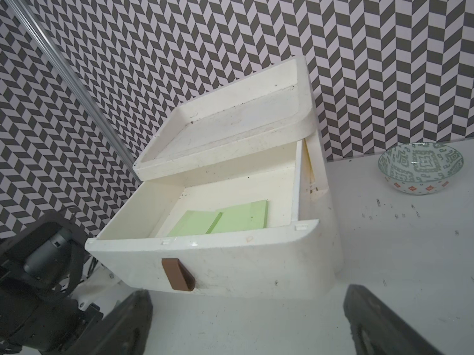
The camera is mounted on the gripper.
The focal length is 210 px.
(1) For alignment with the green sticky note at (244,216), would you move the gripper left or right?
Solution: Right
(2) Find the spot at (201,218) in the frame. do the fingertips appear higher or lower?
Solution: Lower
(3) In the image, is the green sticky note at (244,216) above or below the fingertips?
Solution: Above
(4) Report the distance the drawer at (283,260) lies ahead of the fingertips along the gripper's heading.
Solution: 5.2 cm
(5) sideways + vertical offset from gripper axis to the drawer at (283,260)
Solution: 3.4 cm to the right, 3.7 cm down
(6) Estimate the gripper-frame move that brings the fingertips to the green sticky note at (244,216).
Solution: 1.3 cm to the right, 8.0 cm down, 15.5 cm forward
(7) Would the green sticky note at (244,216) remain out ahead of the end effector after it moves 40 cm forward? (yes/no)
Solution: No
